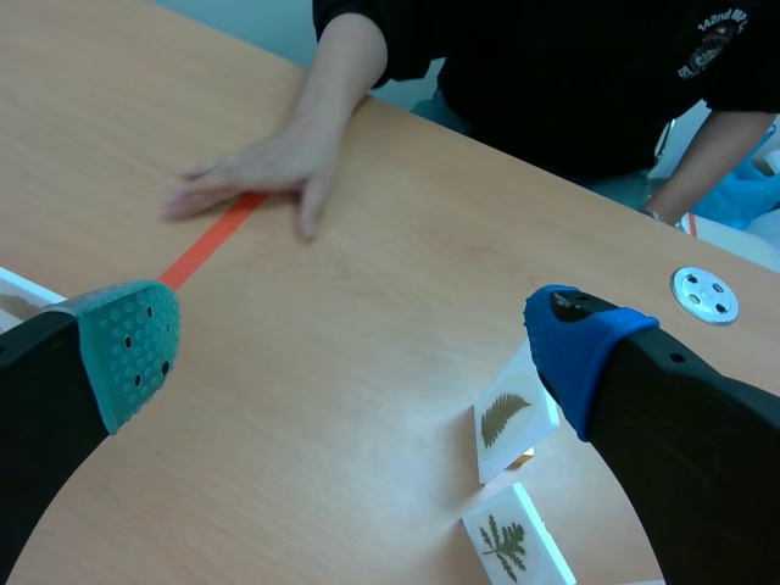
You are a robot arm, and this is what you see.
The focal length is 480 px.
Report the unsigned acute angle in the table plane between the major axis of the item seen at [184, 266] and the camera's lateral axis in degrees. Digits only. 65
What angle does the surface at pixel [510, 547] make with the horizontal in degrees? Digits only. 89
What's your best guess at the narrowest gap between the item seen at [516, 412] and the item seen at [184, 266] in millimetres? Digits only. 263
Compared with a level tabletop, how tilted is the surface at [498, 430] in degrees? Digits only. 86
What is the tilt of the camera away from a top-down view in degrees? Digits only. 37
